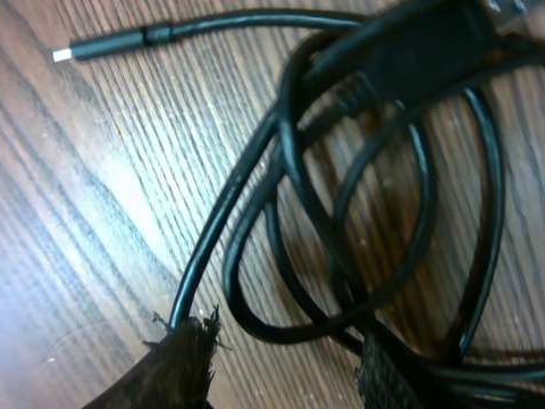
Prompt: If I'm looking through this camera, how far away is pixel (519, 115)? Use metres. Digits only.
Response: 0.089

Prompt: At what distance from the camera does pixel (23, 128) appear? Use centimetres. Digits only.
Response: 14.1

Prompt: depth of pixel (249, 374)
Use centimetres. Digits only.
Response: 13.5

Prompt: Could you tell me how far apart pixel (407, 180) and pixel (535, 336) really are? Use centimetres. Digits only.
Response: 5.8

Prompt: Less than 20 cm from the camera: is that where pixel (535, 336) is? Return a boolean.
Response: true

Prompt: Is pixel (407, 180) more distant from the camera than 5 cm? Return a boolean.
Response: true

